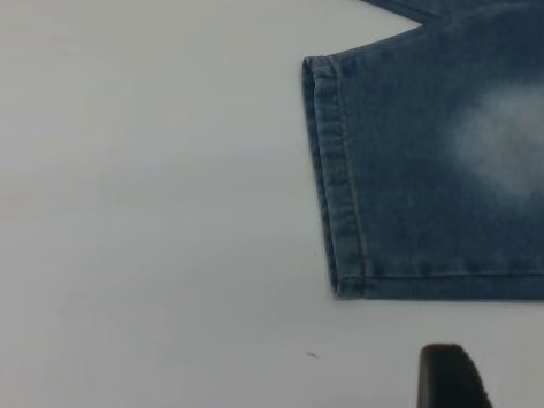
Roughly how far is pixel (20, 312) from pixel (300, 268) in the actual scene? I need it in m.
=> 0.167 meters
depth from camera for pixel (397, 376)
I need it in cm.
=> 39.1 centimeters
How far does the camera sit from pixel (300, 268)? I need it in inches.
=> 16.9 inches
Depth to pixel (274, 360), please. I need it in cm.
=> 39.9 centimeters
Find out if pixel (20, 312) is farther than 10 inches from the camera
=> yep
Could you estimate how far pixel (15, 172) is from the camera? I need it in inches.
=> 18.6 inches
